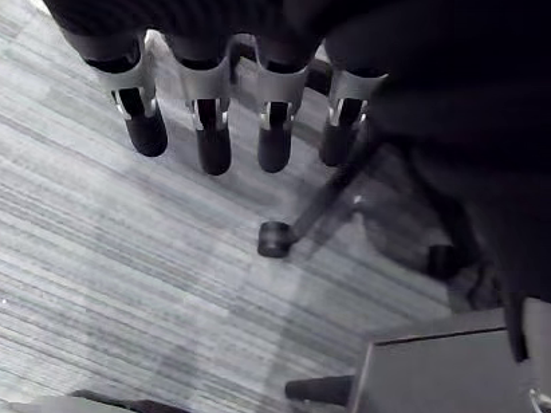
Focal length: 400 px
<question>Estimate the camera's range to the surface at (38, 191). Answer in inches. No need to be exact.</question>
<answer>23 in</answer>
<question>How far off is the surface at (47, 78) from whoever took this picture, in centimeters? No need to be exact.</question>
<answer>63 cm</answer>
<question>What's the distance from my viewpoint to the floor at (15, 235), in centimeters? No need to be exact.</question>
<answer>56 cm</answer>
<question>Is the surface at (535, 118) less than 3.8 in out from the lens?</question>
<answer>yes</answer>
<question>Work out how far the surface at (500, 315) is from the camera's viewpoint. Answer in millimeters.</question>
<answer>274 mm</answer>
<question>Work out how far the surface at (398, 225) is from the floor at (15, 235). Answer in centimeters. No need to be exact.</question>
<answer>62 cm</answer>
